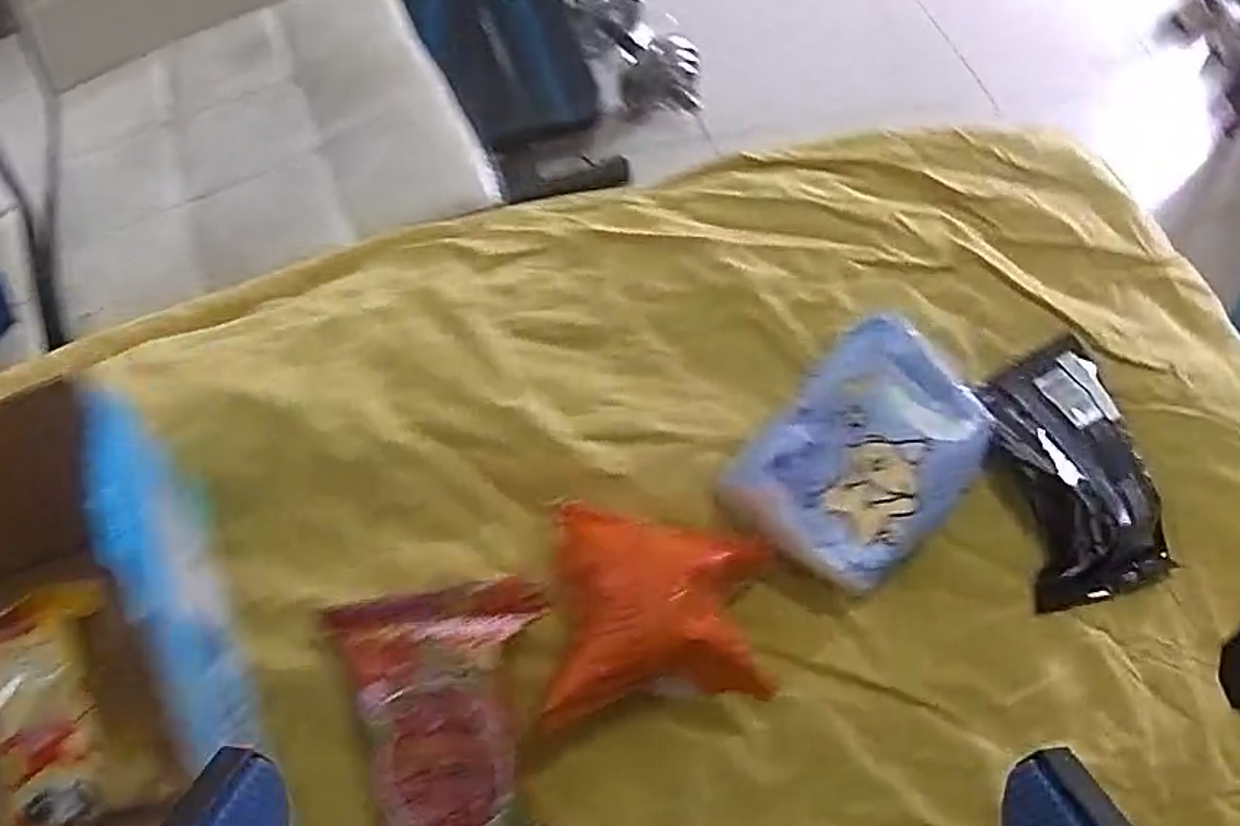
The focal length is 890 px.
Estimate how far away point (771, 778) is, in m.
0.32
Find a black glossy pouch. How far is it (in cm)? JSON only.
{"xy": [1079, 476], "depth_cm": 34.3}
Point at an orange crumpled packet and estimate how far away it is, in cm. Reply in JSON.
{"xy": [651, 629], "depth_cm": 28.2}
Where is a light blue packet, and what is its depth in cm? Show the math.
Pixel: (854, 455)
Opposite edges: (794, 394), (943, 523)
Size in pixels = sqrt((943 - 794)^2 + (523 - 394)^2) = 197 px
Actual size: about 7.7 cm
Depth = focal length * actual size / size in pixels = 890 * 7.7 / 197 = 34.8 cm
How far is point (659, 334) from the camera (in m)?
0.36
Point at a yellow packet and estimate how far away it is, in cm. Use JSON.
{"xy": [55, 730], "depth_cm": 24.0}
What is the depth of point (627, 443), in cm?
34.7
